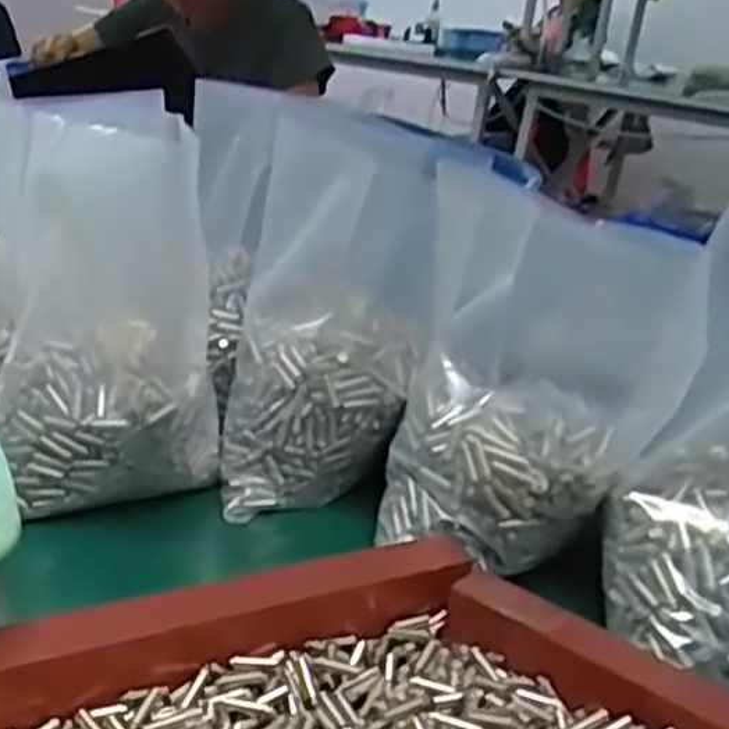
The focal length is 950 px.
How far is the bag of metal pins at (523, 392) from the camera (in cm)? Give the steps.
Endpoints: (563, 207), (501, 574)
True span ~ 19.5 cm
Apparent span = sqrt((563 - 501)**2 + (574 - 207)**2) = 372 px
Depth = focal length * true span / apparent span = 950 * 19.5 / 372 = 49.8 cm
